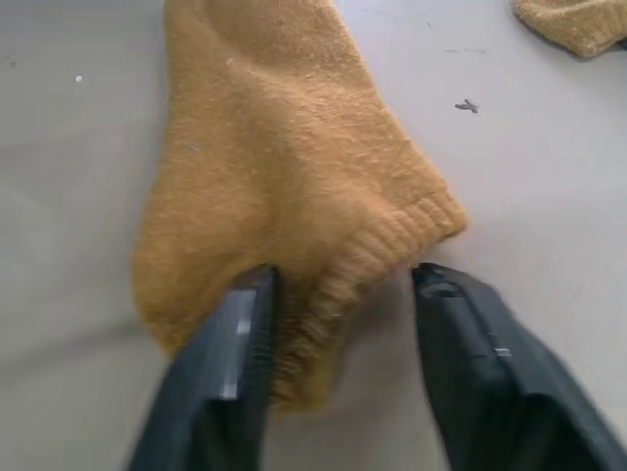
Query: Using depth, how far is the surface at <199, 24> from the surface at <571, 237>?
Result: 14.8 cm
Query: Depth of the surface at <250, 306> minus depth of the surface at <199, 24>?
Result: -6.9 cm
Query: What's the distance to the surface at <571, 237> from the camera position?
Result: 11.9 cm
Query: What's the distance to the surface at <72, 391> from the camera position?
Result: 8.8 cm
